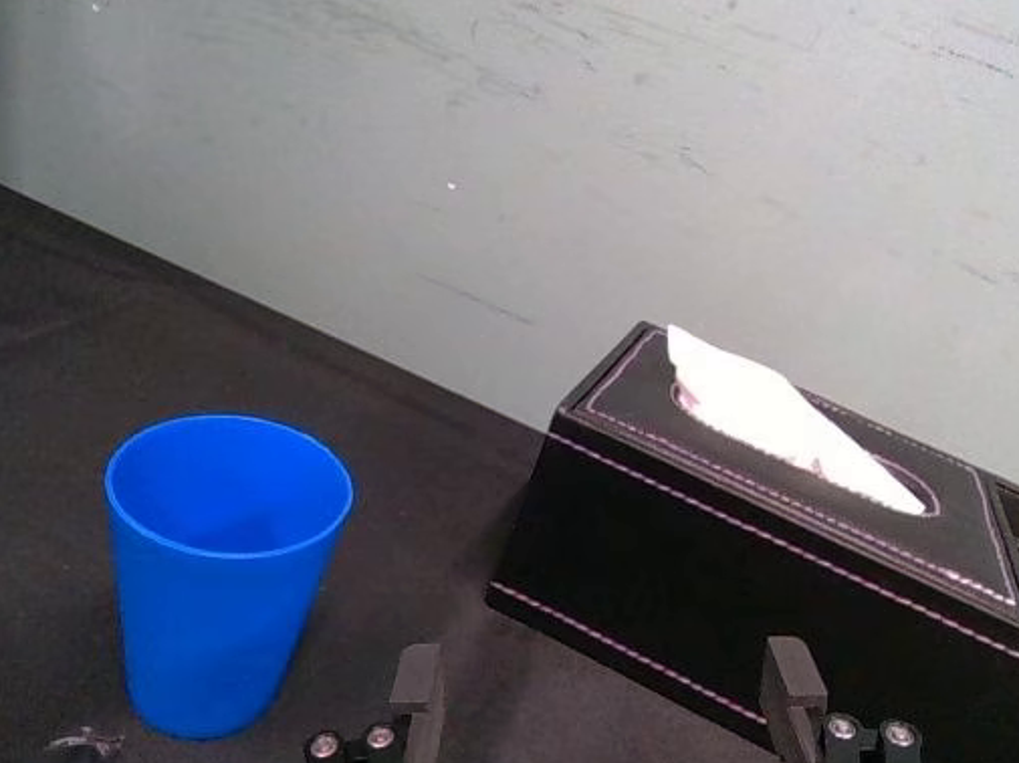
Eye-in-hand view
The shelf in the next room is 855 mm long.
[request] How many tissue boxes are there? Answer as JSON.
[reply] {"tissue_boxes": 1}
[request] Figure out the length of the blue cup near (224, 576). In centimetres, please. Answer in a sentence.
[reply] The maximum extent of the blue cup near (224, 576) is roughly 9.5 cm.
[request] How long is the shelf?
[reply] The shelf is 855 mm long.
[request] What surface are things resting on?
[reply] A dark, flat surface
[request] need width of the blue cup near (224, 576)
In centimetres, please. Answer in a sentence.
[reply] Edge to edge, the blue cup near (224, 576) spans 5.4 cm.
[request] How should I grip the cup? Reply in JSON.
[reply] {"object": "cup", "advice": "Grip it gently around its sides, without squeezing hard, and keep it upright."}
